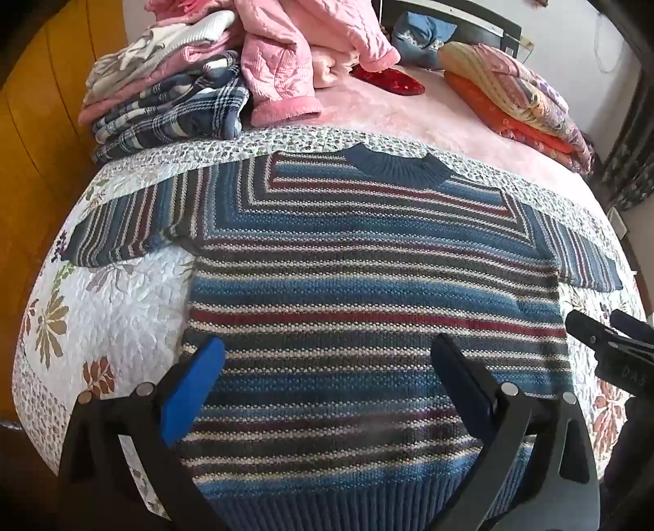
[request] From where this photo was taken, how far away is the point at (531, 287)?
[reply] It's 28.0 cm away.
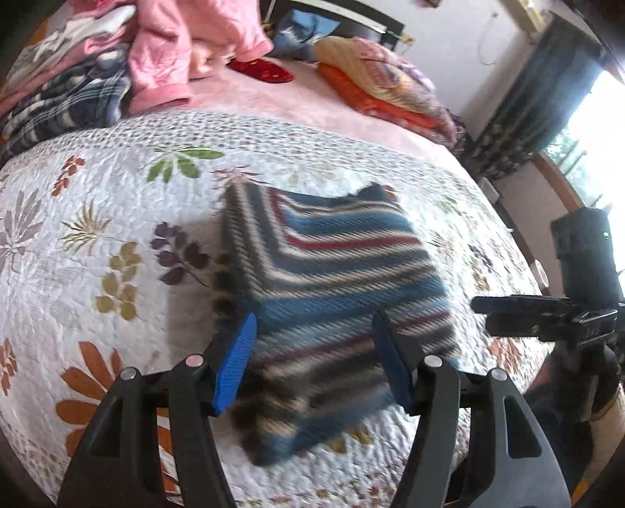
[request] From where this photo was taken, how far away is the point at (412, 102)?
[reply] It's 67.4 cm away.
